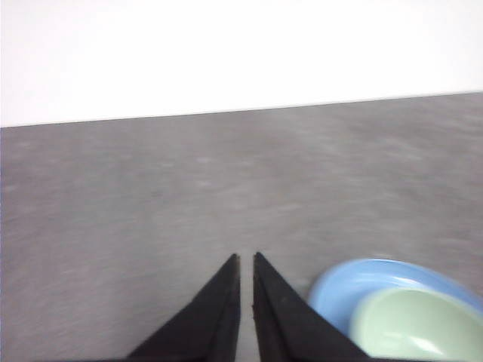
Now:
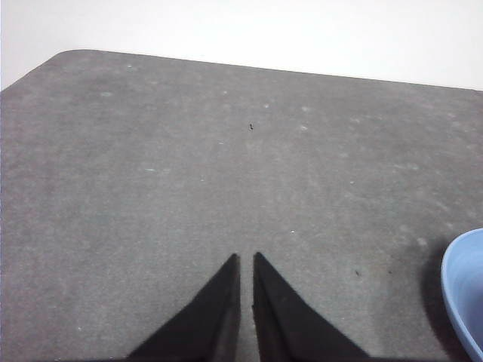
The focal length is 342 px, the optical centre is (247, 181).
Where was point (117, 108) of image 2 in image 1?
[24, 203]
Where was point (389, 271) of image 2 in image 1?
hidden
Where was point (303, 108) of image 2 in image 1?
[200, 159]
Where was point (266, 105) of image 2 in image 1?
[168, 164]
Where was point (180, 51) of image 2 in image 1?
[75, 115]
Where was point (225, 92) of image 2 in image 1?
[128, 156]
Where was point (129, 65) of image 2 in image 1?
[25, 142]
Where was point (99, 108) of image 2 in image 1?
[6, 208]
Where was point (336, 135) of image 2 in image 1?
[232, 185]
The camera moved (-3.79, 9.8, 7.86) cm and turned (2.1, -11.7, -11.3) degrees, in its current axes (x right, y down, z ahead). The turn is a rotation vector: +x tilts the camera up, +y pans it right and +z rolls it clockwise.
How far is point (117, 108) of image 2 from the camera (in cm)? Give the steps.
Same point in image 1: (24, 203)
Lens distortion: small
With the camera's turn undone = (24, 203) rotated by (-2.1, 11.7, 11.3) degrees = (111, 179)
Disparity in y = 179 - 108 = 71 px
Pixels from centre = 179 - 181 = -2 px
Depth = (focal length * move down - pixels from centre * move ahead) / disparity = (342 * 9.8 - (-2) * 7.86) / 71 = (3351.6 - (-15.72)) / 71 = 3367.32 / 71 = 47.4 cm
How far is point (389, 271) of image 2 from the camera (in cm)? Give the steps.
Same point in image 1: hidden, so can't triangulate
Depth by eye ≈ 28.0 cm
